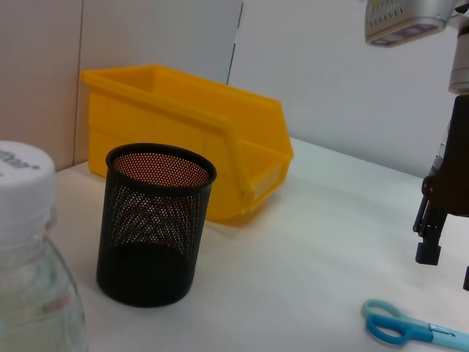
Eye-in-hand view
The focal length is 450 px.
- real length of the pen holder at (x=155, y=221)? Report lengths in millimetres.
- 129 mm
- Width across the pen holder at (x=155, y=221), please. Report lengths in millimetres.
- 74 mm
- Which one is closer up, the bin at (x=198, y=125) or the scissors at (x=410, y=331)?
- The scissors
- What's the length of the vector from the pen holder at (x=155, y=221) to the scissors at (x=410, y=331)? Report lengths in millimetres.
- 225 mm
